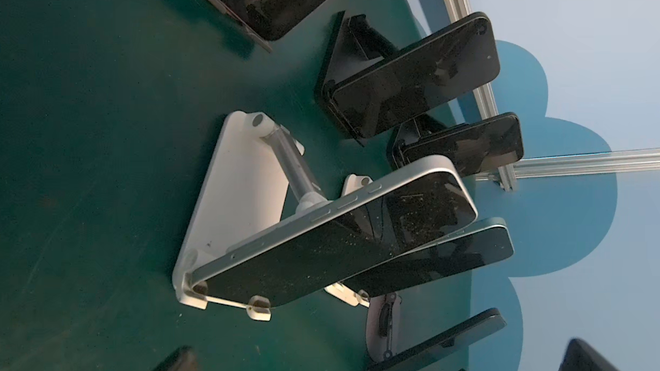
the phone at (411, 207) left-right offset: Right: 1.4 centimetres.
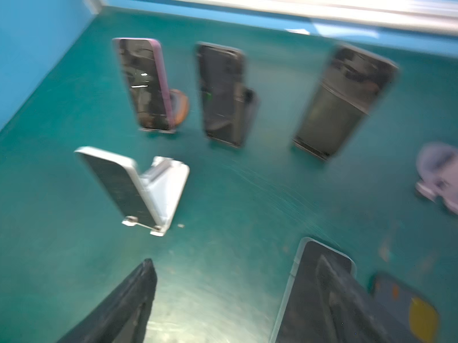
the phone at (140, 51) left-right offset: Left: 13.8 centimetres.
